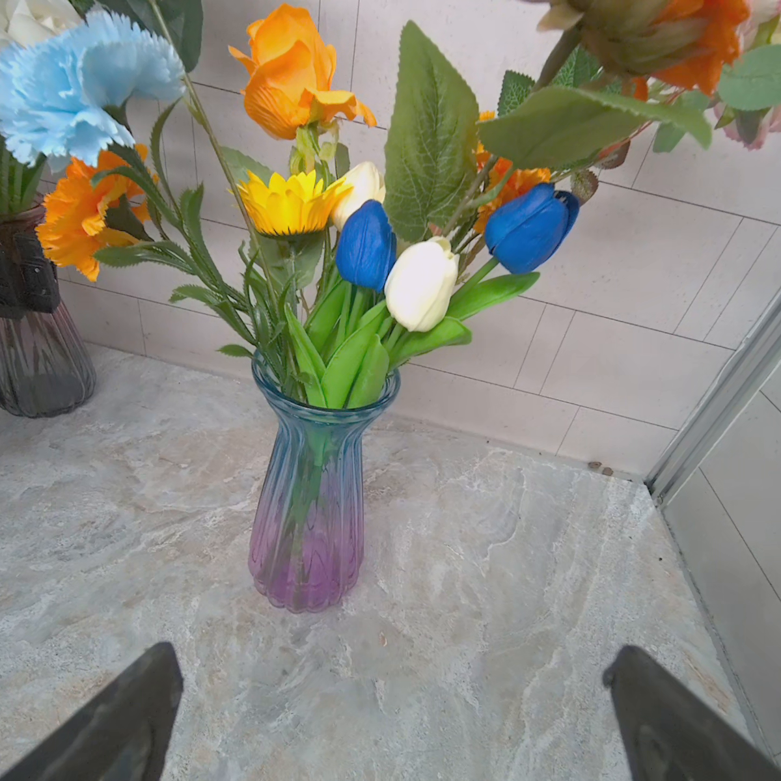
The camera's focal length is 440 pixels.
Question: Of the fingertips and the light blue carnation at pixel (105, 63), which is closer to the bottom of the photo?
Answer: the fingertips

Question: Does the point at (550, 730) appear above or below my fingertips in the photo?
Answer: below

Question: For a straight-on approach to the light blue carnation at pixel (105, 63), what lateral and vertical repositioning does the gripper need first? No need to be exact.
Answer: left 11 cm, up 12 cm

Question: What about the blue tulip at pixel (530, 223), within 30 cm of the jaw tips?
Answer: yes

